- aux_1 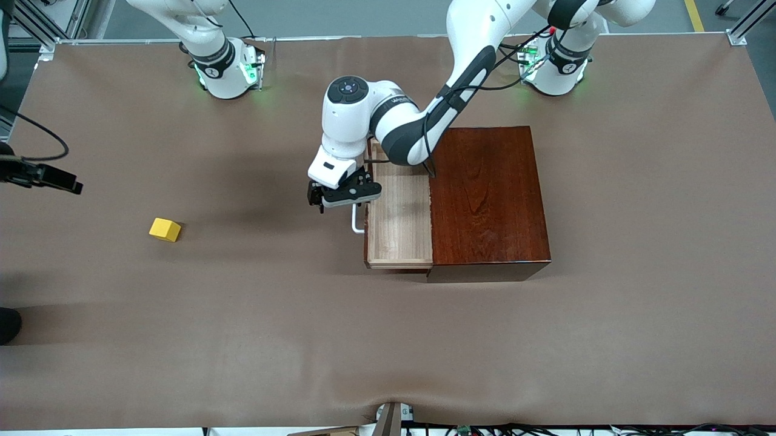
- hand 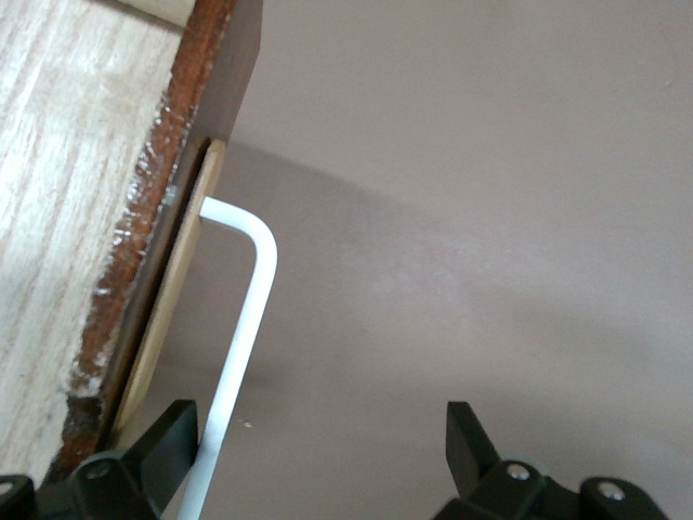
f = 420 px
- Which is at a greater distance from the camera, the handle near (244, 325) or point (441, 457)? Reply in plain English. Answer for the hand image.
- Point (441, 457) sits farther back.
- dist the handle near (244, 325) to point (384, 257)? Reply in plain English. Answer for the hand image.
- They're about 19.4 centimetres apart.
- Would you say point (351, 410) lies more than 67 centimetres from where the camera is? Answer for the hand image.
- no
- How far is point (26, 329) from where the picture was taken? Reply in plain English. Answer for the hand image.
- Around 16.0 centimetres.
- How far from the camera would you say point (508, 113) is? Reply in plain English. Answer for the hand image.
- 35.2 centimetres from the camera.
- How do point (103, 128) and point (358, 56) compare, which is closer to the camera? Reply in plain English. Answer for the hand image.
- I'd say point (103, 128).
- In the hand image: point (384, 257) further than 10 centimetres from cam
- yes
